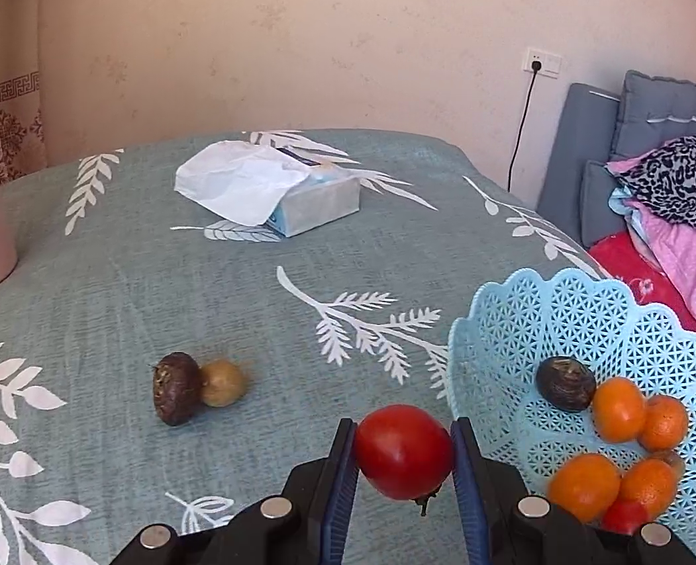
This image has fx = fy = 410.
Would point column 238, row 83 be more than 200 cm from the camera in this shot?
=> no
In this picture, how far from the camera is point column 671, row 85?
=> around 111.1 cm
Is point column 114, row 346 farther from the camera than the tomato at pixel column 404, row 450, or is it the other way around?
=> point column 114, row 346
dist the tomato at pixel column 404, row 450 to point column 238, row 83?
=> around 108.7 cm
